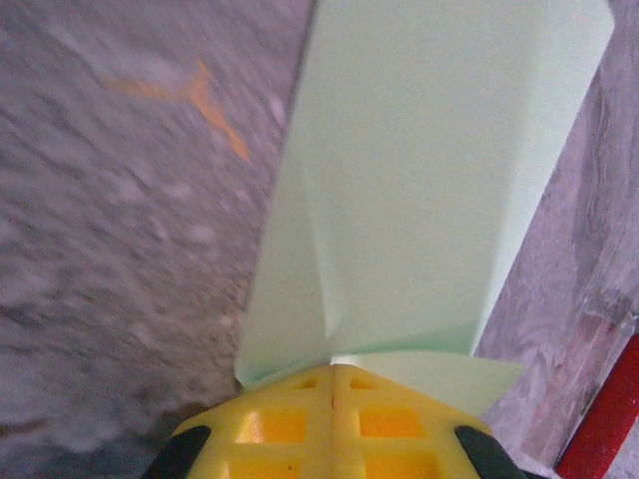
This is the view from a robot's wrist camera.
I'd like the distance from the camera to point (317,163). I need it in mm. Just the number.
70

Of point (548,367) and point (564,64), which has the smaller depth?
point (564,64)

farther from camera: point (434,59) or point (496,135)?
point (496,135)

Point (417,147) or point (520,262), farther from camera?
point (520,262)

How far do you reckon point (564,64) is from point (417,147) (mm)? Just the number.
76

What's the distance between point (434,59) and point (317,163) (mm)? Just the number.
36

